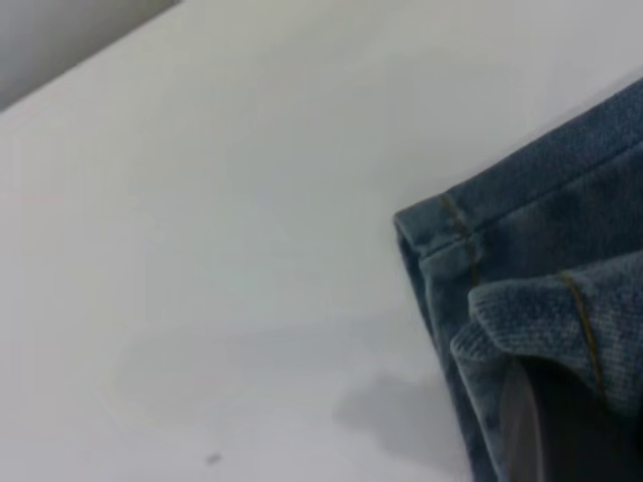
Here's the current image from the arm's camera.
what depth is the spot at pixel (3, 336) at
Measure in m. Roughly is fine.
Its depth is about 0.20 meters.

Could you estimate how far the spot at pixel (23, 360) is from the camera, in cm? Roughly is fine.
About 20 centimeters from the camera.

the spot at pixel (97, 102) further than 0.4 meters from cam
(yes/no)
no

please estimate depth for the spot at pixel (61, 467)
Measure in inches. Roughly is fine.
Estimated at 7 inches.

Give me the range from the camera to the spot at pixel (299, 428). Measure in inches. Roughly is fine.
About 7 inches.

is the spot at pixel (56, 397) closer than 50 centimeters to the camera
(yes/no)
yes

